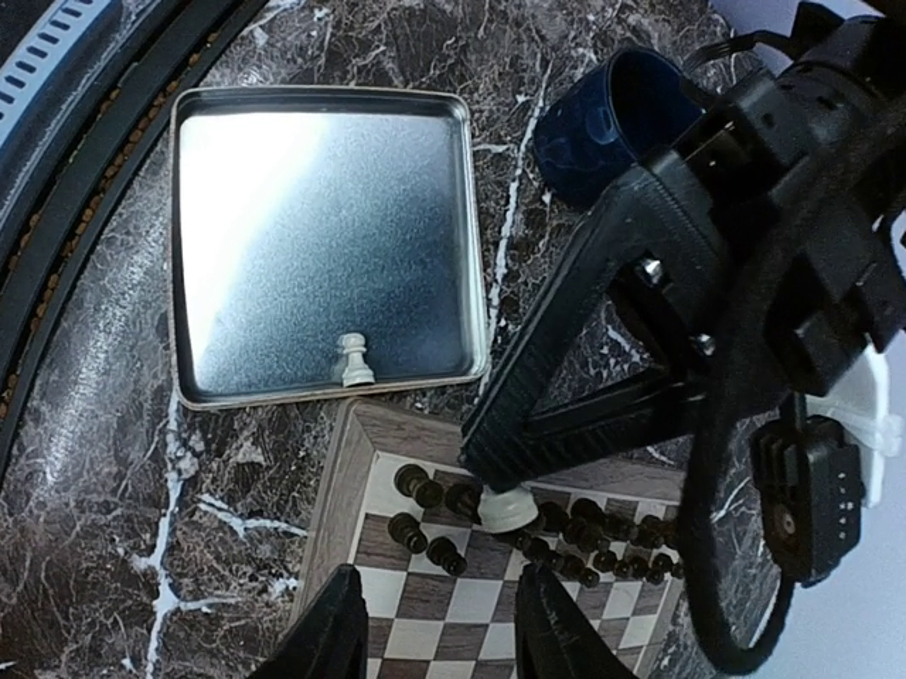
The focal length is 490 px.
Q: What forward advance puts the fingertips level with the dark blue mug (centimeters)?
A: around 25.3 centimetres
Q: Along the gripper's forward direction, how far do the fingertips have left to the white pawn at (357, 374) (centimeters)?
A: around 14.4 centimetres
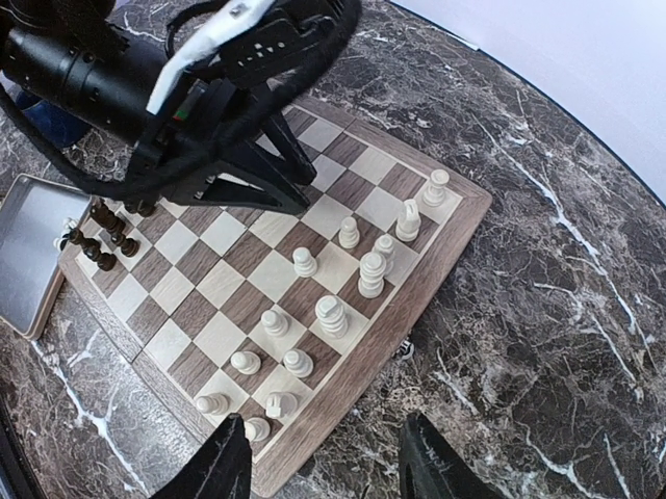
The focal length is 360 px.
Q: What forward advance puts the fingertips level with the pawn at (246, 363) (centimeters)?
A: around 10.8 centimetres
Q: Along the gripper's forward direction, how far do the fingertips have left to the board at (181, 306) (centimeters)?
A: around 14.9 centimetres
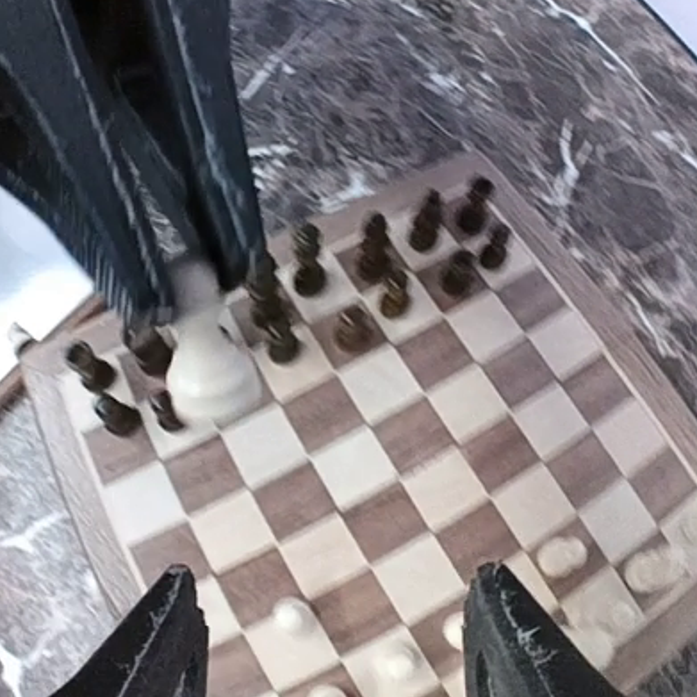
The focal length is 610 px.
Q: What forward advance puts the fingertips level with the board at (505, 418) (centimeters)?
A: around 15.9 centimetres
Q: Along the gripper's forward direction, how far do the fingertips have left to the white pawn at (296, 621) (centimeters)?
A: around 8.4 centimetres
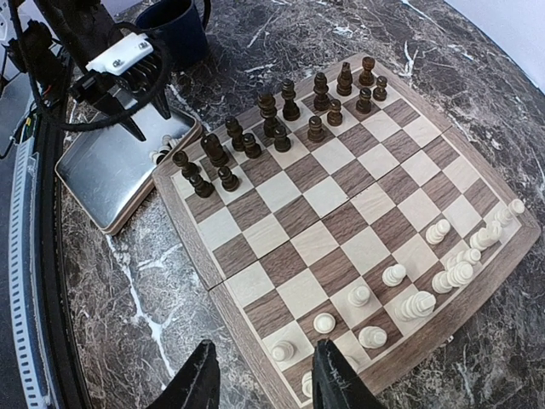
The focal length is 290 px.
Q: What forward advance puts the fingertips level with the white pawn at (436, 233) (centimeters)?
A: around 10.9 centimetres
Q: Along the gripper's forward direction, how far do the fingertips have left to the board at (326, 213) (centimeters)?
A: around 15.3 centimetres
